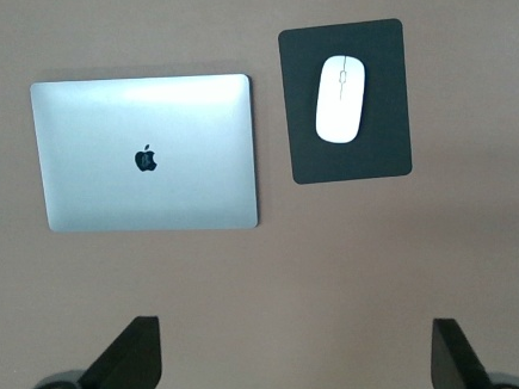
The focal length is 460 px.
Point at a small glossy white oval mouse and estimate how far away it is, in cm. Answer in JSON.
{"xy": [343, 73], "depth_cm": 60.6}
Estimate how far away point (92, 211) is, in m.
0.66
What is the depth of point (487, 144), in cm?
62.7
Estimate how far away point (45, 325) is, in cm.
69.2
